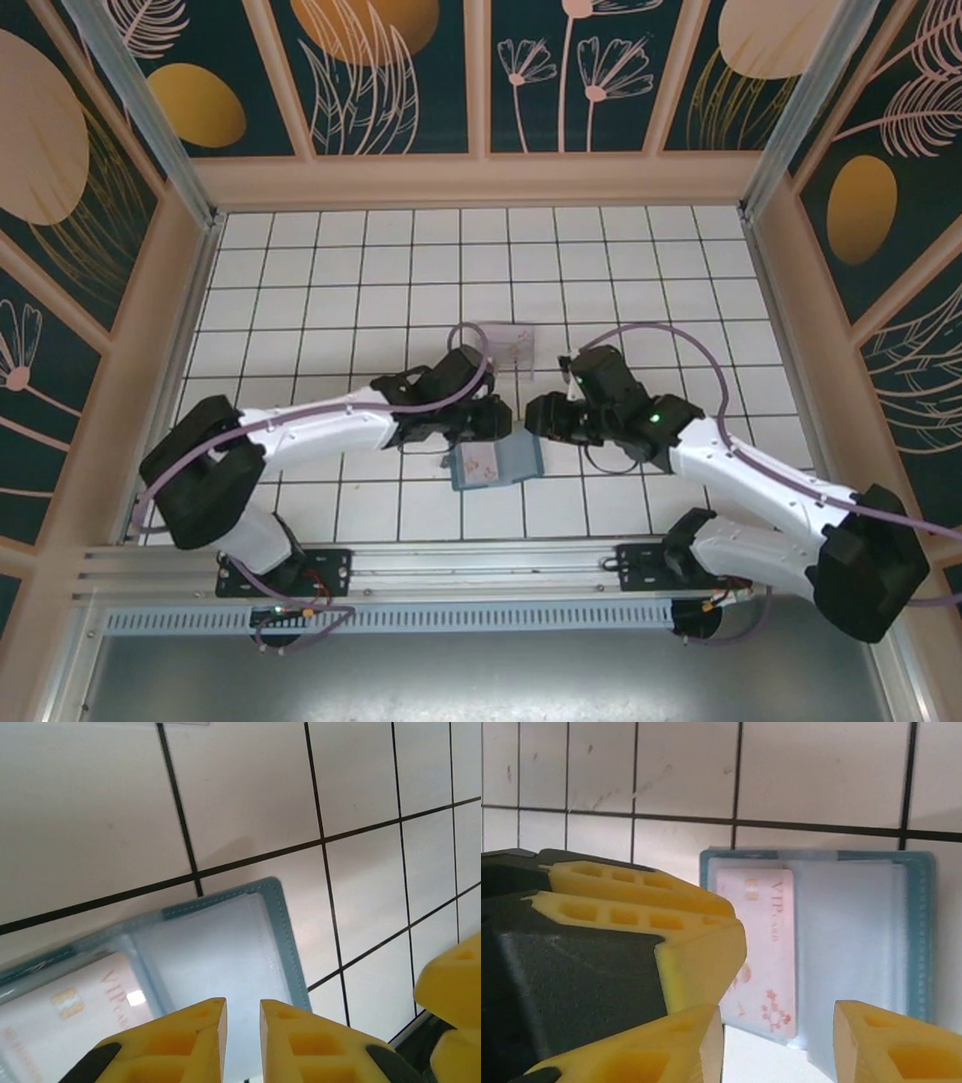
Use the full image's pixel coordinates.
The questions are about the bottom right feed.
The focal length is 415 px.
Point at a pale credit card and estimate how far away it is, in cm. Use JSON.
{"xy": [763, 952], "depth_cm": 22.3}
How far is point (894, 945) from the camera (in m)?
0.178
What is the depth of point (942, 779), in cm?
17.0
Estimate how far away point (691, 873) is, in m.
0.266
